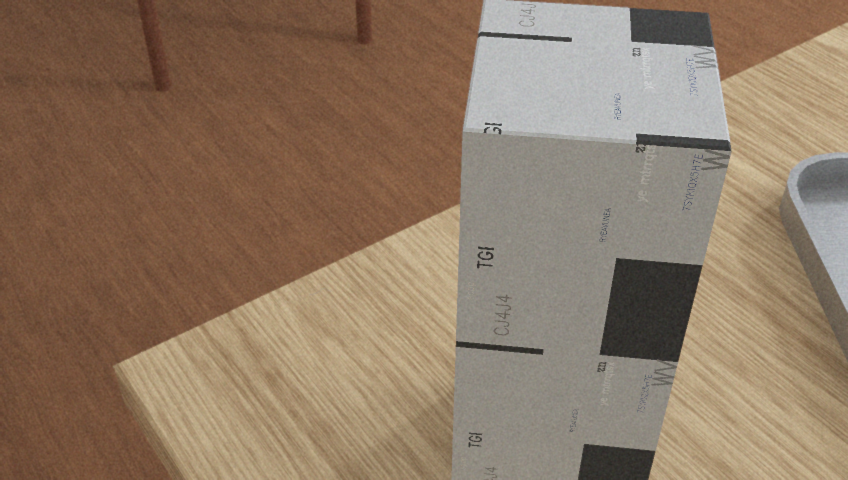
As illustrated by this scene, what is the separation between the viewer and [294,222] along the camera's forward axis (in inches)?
59.97

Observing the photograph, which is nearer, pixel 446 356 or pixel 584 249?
pixel 584 249

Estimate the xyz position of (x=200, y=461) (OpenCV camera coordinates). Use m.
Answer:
(-0.092, 0.091, 0.421)

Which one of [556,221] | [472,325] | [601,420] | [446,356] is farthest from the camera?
[446,356]

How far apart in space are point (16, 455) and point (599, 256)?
108.7cm

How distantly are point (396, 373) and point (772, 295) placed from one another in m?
0.19

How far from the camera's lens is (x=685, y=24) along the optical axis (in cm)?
31.5

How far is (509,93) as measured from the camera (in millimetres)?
287

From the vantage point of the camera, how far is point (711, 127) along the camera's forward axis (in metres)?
0.28

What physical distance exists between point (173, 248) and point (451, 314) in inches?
41.98

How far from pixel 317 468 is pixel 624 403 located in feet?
0.46

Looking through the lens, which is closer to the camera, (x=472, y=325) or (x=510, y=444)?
(x=472, y=325)

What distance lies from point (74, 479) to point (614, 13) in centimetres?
104.4

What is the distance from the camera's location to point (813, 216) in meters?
0.53

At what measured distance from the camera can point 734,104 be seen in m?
0.61

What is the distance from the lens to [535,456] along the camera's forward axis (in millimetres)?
366

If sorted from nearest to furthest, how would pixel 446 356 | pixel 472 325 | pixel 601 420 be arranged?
pixel 472 325, pixel 601 420, pixel 446 356

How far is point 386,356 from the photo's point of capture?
0.46 metres

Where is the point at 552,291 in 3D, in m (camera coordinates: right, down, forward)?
(0.039, 0.016, 0.310)

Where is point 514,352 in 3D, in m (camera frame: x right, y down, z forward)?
(0.029, 0.036, 0.331)

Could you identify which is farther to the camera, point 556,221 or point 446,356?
point 446,356

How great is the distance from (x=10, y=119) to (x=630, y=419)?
1.59 m

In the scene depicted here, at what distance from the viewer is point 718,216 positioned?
53.6cm
